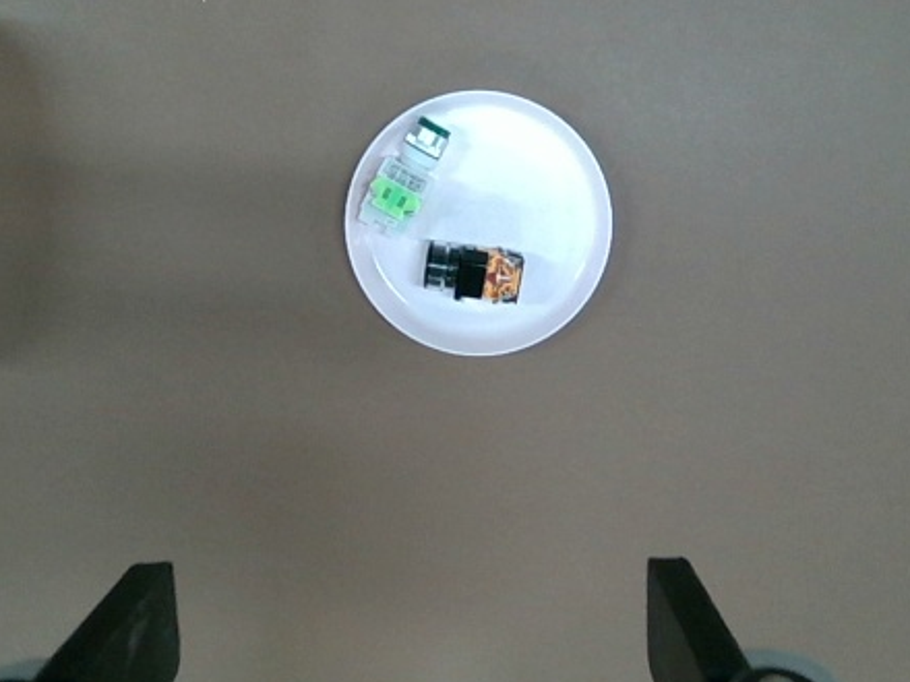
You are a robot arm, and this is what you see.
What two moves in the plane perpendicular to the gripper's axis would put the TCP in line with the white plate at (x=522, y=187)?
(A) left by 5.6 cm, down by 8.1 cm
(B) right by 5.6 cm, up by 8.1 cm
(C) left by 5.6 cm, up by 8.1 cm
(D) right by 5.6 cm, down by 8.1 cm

(B) right by 5.6 cm, up by 8.1 cm

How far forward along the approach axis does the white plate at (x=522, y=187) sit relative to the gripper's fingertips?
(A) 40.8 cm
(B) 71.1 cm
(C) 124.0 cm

(A) 40.8 cm

